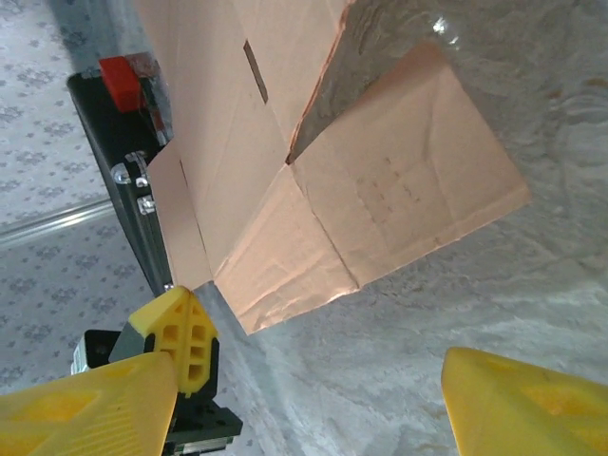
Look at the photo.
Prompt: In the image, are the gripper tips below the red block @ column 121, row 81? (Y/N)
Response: Y

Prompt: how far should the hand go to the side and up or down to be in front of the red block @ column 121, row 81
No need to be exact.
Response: left by 21 cm, up by 5 cm

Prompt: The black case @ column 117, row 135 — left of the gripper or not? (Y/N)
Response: Y

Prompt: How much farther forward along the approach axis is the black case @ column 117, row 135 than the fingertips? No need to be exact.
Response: 34 cm

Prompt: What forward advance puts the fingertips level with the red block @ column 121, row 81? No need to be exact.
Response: 38 cm

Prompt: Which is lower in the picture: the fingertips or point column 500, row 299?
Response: the fingertips

